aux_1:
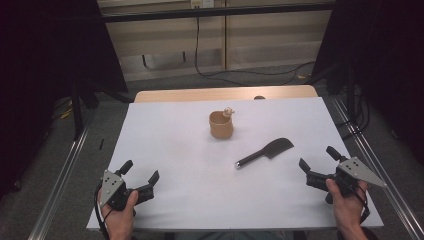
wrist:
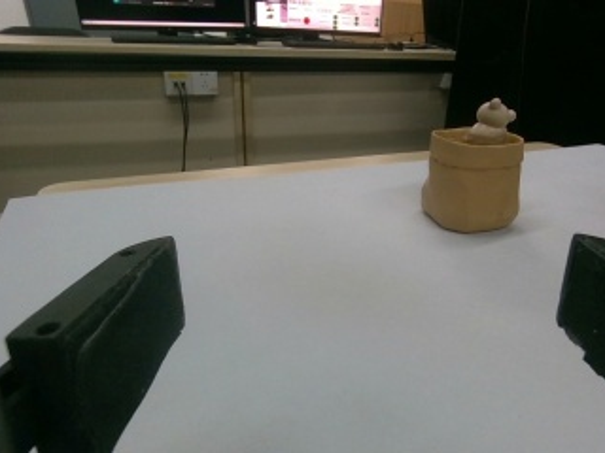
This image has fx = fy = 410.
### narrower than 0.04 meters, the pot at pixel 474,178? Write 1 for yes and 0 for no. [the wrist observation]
0

